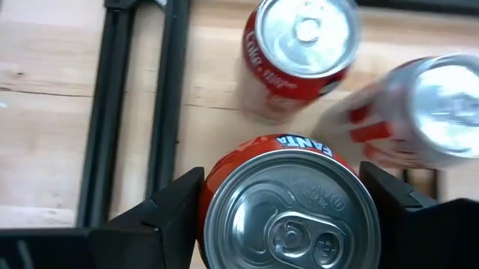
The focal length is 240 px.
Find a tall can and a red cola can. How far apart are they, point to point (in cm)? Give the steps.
Tall can: at (301, 33), depth ≈ 12.2 cm
Red cola can: at (403, 125), depth ≈ 12.3 cm
Difference across the image ≈ 7.0 cm
Depth difference = 12.3 - 12.2 = 0.1 cm
Distance = sqrt(difference across the image^2 + depth difference^2) = sqrt(7.0^2 + 0.1^2) = 7.0 cm
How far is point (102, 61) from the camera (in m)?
0.223
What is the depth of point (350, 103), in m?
0.173
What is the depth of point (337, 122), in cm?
18.8
